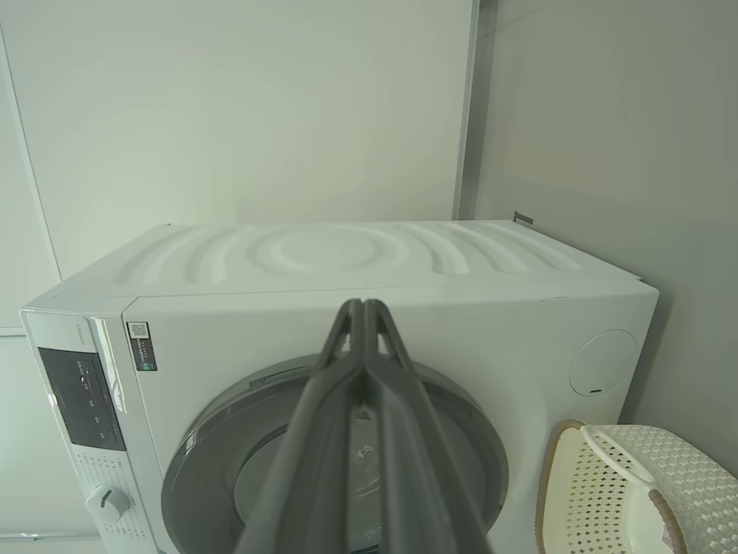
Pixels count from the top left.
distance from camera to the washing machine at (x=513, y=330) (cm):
47
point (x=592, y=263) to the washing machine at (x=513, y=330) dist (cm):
19
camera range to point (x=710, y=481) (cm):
41
